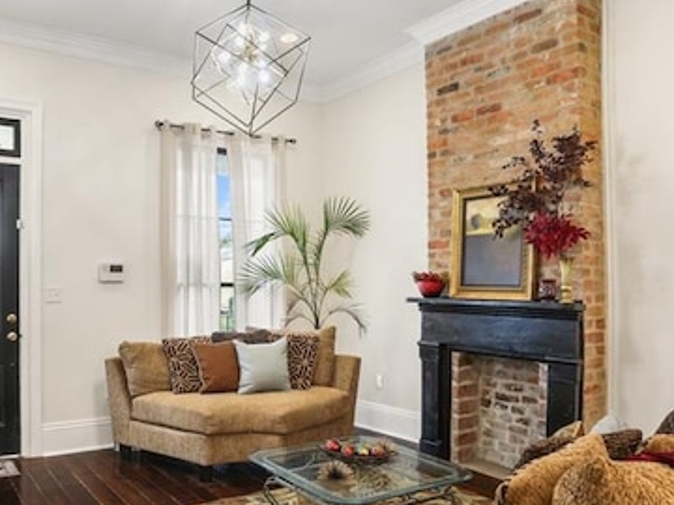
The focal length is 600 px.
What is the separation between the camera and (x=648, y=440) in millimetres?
1637

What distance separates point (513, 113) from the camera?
4.22 metres

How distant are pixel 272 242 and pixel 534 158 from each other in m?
2.34

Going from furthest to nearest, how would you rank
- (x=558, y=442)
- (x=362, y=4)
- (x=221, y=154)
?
(x=221, y=154)
(x=362, y=4)
(x=558, y=442)

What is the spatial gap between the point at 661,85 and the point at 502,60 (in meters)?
0.95

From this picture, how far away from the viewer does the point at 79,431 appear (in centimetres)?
420

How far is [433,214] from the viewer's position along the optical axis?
4.67m

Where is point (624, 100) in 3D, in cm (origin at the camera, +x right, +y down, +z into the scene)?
(166, -89, 392)

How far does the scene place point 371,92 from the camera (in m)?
5.49

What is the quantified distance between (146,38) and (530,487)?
14.1ft

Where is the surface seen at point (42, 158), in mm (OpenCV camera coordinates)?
(-2189, -708, 4193)

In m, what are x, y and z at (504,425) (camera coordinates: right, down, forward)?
(1.16, 1.23, 4.37)

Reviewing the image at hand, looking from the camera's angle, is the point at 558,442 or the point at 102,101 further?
the point at 102,101

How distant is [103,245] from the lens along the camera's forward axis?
4.46 meters

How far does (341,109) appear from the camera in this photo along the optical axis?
5780 mm

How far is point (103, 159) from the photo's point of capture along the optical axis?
14.8ft

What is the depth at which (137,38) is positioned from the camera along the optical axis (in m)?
4.50

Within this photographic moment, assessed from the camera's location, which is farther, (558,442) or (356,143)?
(356,143)

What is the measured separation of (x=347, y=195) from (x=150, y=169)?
6.03 feet

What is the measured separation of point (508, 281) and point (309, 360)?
1489mm

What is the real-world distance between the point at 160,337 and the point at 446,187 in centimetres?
251

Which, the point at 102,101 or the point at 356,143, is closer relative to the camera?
the point at 102,101

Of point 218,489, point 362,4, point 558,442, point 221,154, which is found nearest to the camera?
point 558,442
